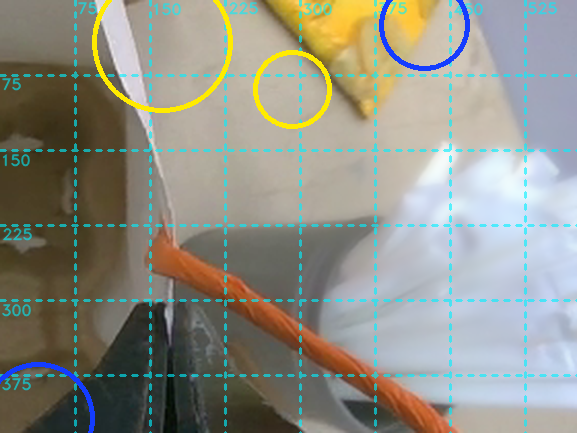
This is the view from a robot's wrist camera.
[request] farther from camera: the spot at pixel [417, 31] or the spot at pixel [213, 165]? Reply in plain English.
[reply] The spot at pixel [417, 31].
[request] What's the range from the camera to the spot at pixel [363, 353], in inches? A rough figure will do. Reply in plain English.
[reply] About 15 inches.
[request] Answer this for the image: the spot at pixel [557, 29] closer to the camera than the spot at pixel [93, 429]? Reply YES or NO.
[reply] NO
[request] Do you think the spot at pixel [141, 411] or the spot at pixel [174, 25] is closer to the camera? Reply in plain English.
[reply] It looks like the spot at pixel [141, 411] is nearer.
